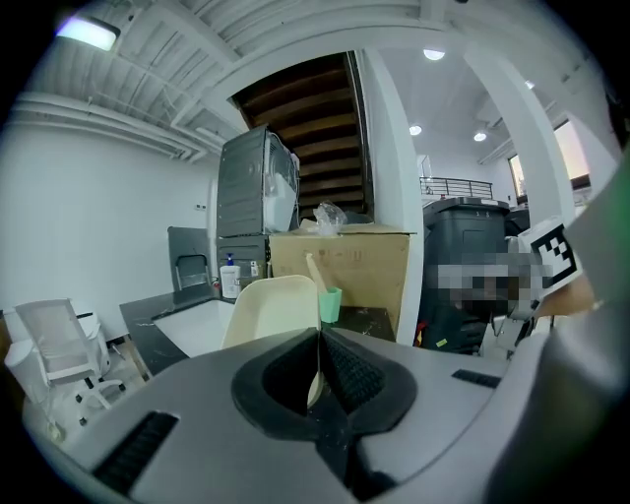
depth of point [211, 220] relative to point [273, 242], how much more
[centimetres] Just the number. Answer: 162
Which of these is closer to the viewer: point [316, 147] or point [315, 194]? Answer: point [316, 147]
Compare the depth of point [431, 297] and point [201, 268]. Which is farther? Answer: point [201, 268]
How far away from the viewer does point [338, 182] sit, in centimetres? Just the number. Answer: 189
